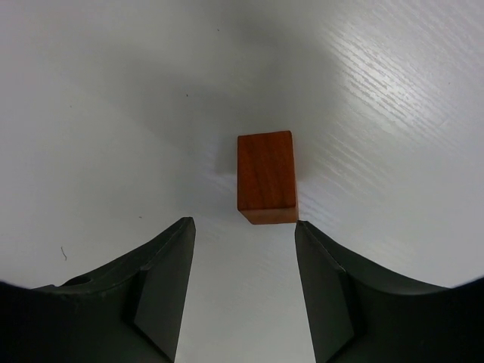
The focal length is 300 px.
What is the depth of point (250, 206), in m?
0.147
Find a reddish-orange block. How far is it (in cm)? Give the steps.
Pixel: (266, 174)
Opposite edges: (238, 180), (295, 176)
Size in pixels = √((295 − 238)² + (180 − 176)²) = 57 px
True size ≈ 2.9 cm
Depth = focal length × true size / size in pixels = 300 × 2.9 / 57 = 15.3 cm
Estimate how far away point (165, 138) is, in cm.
16.8
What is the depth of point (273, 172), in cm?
14.8
